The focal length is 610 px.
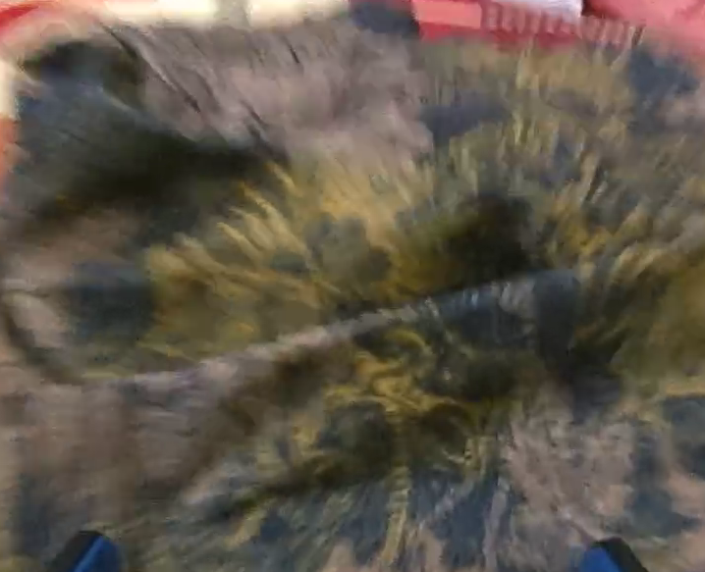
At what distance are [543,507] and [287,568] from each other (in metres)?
0.06

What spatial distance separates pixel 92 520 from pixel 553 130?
18.2 cm

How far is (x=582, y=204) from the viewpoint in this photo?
0.17 metres

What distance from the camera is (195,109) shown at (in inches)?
6.46

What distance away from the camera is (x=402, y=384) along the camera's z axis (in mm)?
134

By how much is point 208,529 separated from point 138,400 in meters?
0.03

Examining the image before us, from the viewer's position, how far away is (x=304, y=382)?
0.432ft

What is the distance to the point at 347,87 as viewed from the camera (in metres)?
0.19

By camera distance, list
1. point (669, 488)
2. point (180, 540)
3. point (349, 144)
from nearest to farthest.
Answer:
point (180, 540) < point (669, 488) < point (349, 144)

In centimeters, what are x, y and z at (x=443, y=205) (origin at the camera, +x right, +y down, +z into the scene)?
(2.3, -2.1, 15.3)

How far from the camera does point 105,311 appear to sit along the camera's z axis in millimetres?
136

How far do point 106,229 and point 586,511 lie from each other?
0.14 metres

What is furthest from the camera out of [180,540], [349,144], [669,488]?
[349,144]

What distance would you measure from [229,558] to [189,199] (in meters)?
0.08

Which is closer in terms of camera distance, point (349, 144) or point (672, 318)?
point (672, 318)

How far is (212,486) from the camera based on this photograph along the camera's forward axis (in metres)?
0.12

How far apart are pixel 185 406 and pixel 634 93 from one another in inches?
8.24

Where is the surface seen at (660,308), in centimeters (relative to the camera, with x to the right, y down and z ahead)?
(8.2, 0.4, 14.5)

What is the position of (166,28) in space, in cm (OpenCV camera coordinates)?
(-6.4, -9.3, 19.2)

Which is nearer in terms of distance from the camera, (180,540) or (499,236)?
(180,540)

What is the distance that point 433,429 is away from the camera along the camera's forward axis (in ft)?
0.44

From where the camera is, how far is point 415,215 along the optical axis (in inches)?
5.80

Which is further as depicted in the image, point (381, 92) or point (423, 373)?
point (381, 92)
